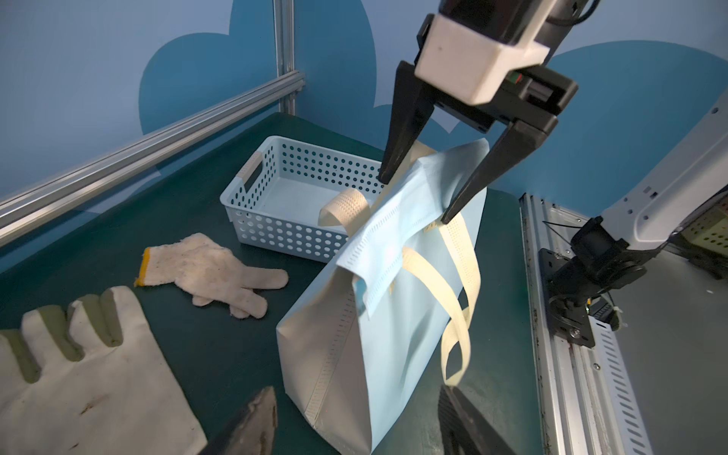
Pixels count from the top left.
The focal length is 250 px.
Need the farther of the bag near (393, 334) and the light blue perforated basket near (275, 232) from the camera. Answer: The light blue perforated basket.
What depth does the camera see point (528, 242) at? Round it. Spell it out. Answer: Fifty-six centimetres.
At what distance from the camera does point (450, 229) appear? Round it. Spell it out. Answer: Twenty centimetres.
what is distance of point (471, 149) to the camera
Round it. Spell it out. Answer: Twenty centimetres.
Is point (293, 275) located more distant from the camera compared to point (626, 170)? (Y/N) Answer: N.
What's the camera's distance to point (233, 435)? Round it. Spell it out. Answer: Seven centimetres.
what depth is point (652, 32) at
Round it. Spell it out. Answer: Forty-five centimetres.
